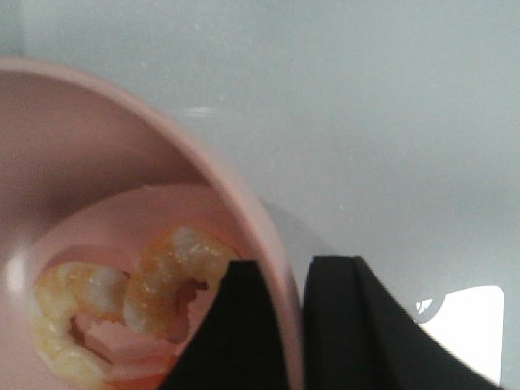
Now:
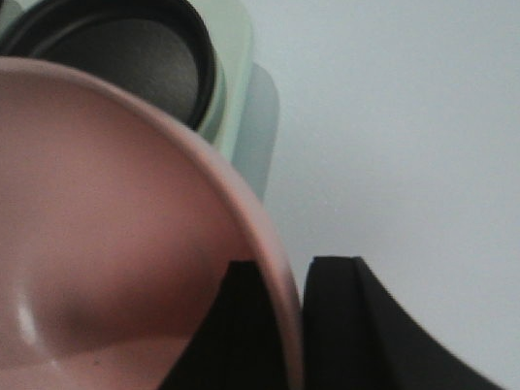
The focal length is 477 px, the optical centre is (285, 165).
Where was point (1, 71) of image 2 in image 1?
moved
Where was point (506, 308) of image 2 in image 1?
[504, 148]
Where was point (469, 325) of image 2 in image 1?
[430, 193]
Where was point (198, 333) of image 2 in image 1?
on the gripper
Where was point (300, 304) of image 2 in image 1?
on the gripper
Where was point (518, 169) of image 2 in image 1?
out of view
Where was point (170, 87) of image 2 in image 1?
out of view
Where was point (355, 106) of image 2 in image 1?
out of view
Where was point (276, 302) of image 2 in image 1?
on the gripper
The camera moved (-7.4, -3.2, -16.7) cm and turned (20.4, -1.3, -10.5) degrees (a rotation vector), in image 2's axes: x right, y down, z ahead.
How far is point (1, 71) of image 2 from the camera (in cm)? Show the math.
In image 1: it moved, so can't triangulate
Depth by eye ≈ 12.2 cm
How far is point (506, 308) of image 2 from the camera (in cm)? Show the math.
In image 1: (504, 148)
Lens distortion: small
Without the rotation = (504, 148) rotated by (-20.4, 1.3, 10.5) degrees = (516, 369)
Parallax in y = 369 - 308 = 61 px
Pixels from centre = 369 - 165 = 204 px
Depth = (focal length · move down - pixels from centre · move ahead) / parallax = (477 · (-3.2) - 204 · (-16.7)) / 61 = (-1526.4 - (-3406.8)) / 61 = 1880.4 / 61 = 30.8 cm
